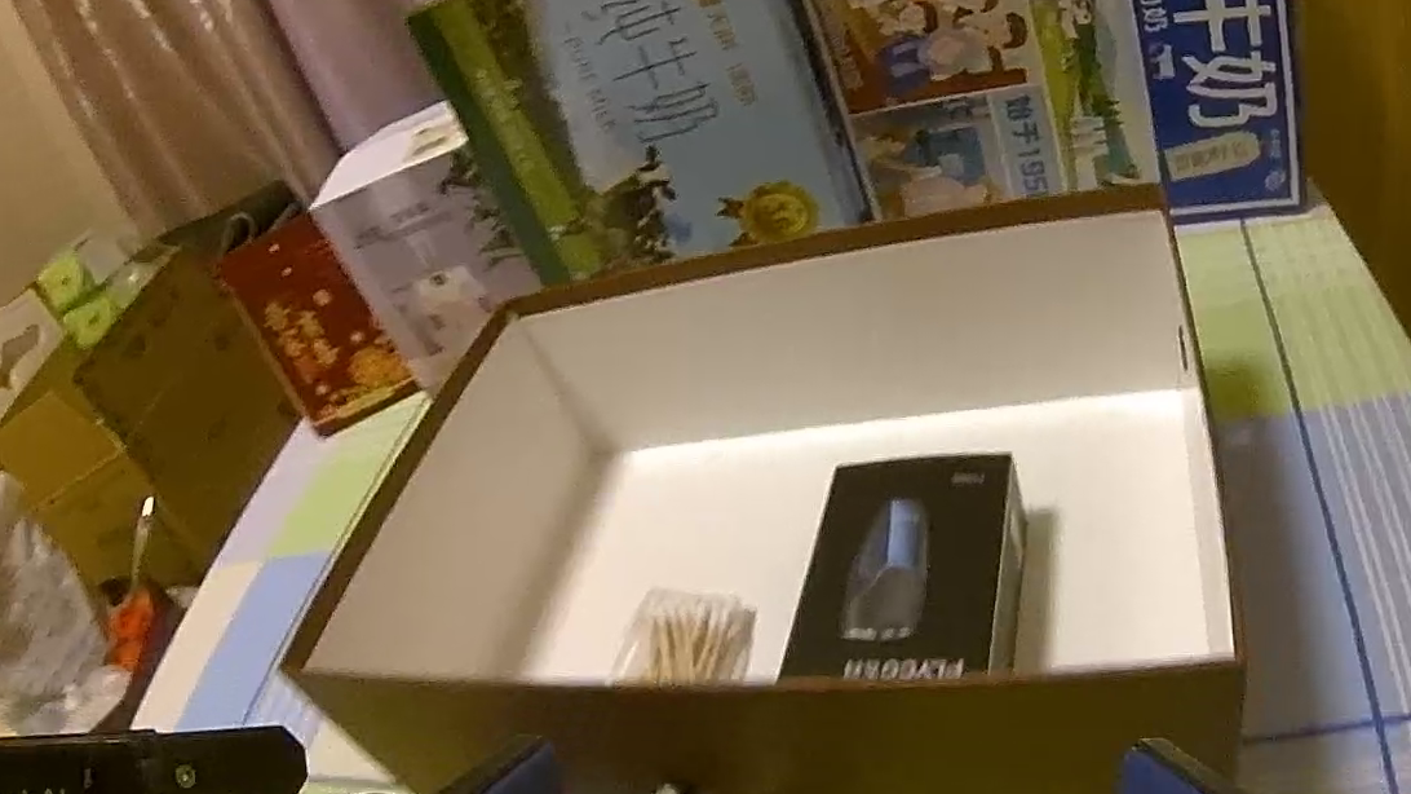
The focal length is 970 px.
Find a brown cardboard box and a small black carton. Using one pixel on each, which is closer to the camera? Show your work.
Brown cardboard box: pixel (178, 409), depth ≈ 114.6 cm
Small black carton: pixel (910, 590), depth ≈ 36.8 cm
Compare the depths: 36.8 < 114.6
Closer to the camera: small black carton
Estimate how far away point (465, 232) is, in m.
0.575
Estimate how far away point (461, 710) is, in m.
0.310
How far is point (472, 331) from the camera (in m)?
0.632
